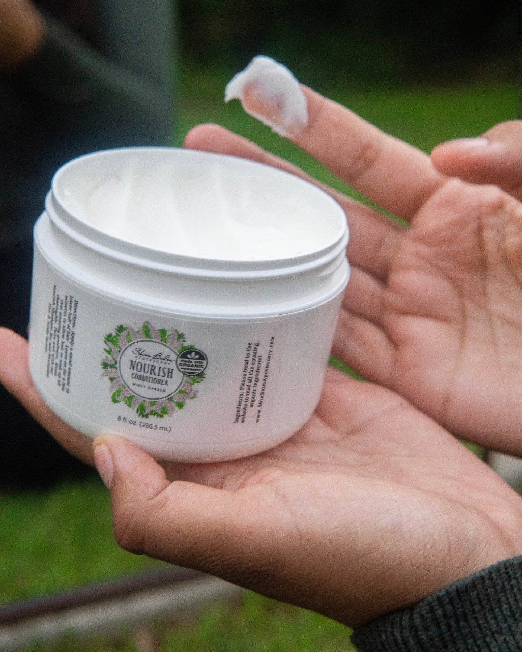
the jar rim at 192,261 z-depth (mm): 261
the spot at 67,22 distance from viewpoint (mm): 378
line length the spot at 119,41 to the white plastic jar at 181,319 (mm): 184
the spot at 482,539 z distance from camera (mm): 284
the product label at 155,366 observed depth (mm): 269
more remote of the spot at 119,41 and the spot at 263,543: spot at 119,41
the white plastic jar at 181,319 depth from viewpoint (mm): 262
